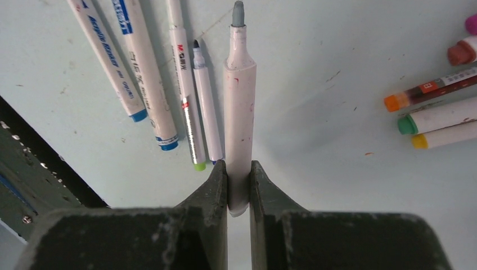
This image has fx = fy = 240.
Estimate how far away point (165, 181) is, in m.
0.21
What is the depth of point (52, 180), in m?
0.23
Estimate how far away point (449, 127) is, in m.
0.14
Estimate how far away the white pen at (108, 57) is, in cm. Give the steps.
Real size: about 1.2 cm
Edges: (100, 62), (117, 53)
Size in the image = sqrt((117 - 100)^2 + (62 - 53)^2) = 19 px
Depth = focal length * real size / size in the image = 240 * 1.2 / 19 = 15.2 cm
